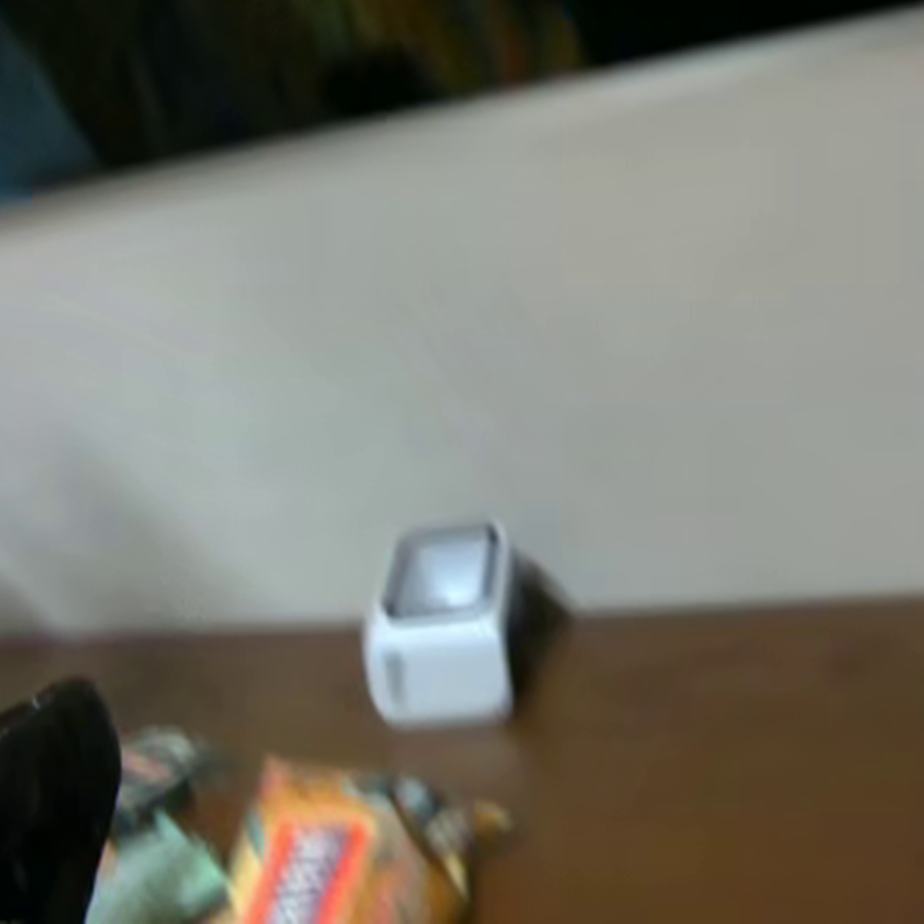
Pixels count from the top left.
[request] In this picture, the snack bag at x=357, y=842 is left of the gripper or right?
[reply] Left
[request] Tell me how much farther the gripper must advance to line up with the snack bag at x=357, y=842.
[reply] 0.196 m
